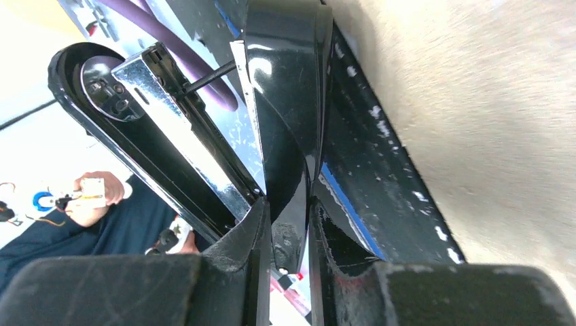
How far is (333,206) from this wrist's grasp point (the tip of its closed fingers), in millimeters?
48

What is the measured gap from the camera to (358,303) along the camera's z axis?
0.154ft

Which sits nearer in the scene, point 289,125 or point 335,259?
point 335,259

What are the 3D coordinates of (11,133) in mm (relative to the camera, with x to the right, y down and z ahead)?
(-1395, -166, 1442)

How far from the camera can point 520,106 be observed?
0.240 feet

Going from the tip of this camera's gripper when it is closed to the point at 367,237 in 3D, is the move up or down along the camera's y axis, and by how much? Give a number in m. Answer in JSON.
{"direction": "down", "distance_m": 0.019}

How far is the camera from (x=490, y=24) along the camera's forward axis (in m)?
0.068

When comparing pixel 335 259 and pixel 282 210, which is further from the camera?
pixel 282 210

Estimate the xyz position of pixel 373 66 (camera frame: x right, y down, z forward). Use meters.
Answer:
(0.028, -0.035, 0.103)

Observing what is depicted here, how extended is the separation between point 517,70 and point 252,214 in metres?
0.092

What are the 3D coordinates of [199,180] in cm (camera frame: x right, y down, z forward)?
(-4.5, 0.7, 14.2)

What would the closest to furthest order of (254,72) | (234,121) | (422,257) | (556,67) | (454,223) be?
(556,67)
(254,72)
(454,223)
(422,257)
(234,121)

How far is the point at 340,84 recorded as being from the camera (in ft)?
0.396

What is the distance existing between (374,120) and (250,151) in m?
0.164

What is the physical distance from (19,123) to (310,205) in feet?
6.314

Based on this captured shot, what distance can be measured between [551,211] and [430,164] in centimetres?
3.8

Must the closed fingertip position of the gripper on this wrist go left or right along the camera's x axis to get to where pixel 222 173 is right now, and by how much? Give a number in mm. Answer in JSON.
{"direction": "left", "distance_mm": 30}

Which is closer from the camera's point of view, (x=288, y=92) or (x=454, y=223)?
(x=288, y=92)

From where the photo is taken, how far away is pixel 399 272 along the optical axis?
1.26 inches

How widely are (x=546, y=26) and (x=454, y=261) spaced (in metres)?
0.103

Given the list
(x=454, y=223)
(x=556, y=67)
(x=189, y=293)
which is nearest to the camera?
(x=189, y=293)

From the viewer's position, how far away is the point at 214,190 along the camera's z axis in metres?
0.141

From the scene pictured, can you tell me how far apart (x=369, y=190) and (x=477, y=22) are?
0.322ft

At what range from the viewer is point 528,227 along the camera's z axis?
0.094m

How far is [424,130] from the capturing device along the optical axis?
10.3cm

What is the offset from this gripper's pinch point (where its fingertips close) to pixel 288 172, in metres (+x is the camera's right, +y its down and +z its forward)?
(0.000, -0.024, -0.032)

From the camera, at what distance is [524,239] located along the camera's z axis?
98mm
